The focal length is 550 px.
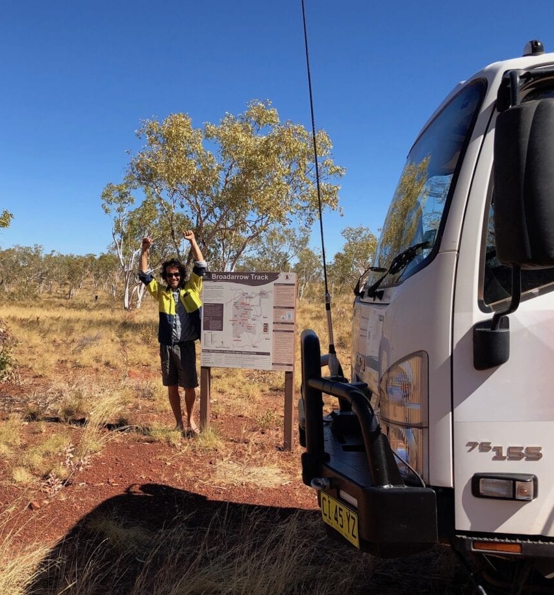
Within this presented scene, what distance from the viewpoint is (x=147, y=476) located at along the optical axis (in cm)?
483

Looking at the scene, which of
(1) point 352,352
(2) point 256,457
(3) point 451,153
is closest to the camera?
(3) point 451,153

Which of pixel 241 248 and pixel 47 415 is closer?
pixel 47 415

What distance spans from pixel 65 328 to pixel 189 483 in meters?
13.9

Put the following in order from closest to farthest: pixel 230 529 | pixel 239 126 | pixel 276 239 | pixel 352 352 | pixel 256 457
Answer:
pixel 352 352 < pixel 230 529 < pixel 256 457 < pixel 239 126 < pixel 276 239

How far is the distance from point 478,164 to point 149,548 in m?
3.08

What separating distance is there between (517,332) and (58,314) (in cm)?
2440

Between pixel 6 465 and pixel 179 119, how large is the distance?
47.1ft

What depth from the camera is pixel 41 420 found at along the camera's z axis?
21.9ft

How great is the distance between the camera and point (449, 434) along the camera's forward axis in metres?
1.87

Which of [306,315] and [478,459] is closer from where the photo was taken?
[478,459]

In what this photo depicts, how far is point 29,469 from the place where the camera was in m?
4.82

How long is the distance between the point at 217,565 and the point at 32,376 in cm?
746

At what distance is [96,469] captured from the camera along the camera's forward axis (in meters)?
4.93

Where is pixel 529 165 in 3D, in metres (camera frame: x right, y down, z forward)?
(0.74, -0.39, 1.59)

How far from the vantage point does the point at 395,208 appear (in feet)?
9.74

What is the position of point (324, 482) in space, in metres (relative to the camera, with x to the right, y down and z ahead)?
(0.19, 0.76, 2.24)

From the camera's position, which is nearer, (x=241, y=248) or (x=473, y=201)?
(x=473, y=201)

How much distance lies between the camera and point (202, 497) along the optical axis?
14.6 ft

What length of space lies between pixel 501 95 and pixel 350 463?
152cm

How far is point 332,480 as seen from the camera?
2218 mm

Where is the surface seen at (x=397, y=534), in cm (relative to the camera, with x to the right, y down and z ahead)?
(41, 80, 184)

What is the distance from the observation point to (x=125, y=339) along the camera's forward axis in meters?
15.2
